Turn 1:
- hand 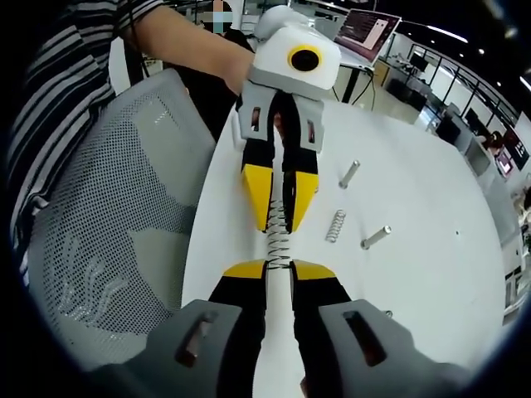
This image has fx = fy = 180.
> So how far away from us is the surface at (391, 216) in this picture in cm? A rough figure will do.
28 centimeters
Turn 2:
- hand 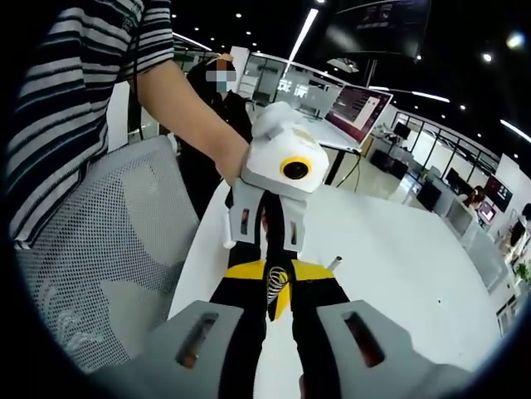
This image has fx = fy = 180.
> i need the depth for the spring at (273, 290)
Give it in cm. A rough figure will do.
14 centimeters
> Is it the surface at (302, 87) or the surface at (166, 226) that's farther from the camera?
the surface at (302, 87)
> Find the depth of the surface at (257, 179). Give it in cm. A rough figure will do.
16 centimeters
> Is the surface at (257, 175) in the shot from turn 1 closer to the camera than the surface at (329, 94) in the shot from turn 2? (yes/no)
yes
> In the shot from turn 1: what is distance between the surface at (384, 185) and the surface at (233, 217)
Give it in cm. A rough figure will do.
32 centimeters
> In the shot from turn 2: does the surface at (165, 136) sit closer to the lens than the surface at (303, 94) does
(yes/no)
yes
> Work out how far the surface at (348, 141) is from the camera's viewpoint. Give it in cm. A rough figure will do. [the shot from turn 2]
65 centimeters
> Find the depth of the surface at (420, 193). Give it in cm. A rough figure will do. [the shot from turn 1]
35 centimeters
